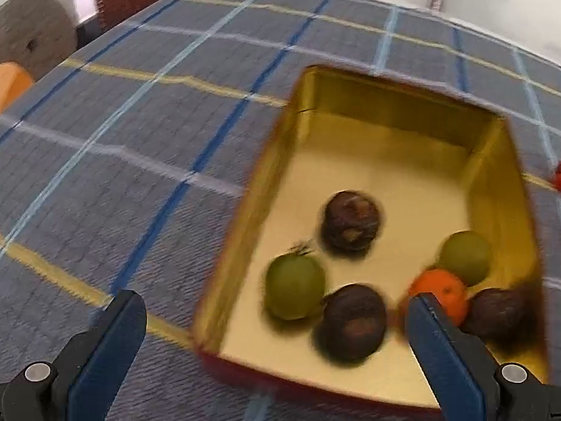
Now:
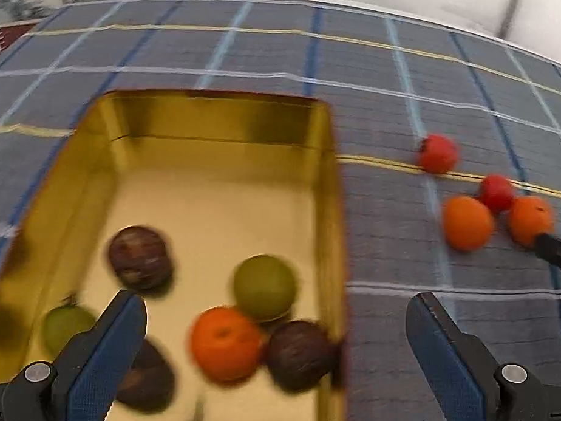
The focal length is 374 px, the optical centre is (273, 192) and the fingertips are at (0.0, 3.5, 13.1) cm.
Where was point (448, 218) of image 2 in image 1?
out of view
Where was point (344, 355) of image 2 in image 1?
[541, 323]
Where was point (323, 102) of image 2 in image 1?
[501, 118]
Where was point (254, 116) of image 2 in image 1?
[437, 116]
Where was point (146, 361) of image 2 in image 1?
[376, 309]
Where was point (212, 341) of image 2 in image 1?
[442, 295]
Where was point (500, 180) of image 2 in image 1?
out of view
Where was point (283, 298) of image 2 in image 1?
[486, 269]
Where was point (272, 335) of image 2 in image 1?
[475, 299]
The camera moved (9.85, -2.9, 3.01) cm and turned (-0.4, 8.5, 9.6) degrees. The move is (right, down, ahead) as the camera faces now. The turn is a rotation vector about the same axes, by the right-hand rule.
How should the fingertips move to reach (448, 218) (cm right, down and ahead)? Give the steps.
Match in image 1: out of view, so can't triangulate
Estimated depth ≈ 23.3 cm
Right of the camera ≈ 11.9 cm
Down from the camera ≈ 1.7 cm
Offset = (right, down, depth) - fingertips = (11.9, 1.7, 23.3) - (0.0, 3.5, 13.1) = (11.9, -1.8, 10.2) cm
Between the fingers? no
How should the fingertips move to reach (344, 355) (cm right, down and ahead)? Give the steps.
Match in image 1: (541, 323)
Lens distortion: too large to triangulate
Estimated depth ≈ 14.5 cm
Right of the camera ≈ 3.0 cm
Down from the camera ≈ 6.9 cm
Offset = (right, down, depth) - fingertips = (3.0, 6.9, 14.5) - (0.0, 3.5, 13.1) = (3.0, 3.4, 1.4) cm
Between the fingers? no
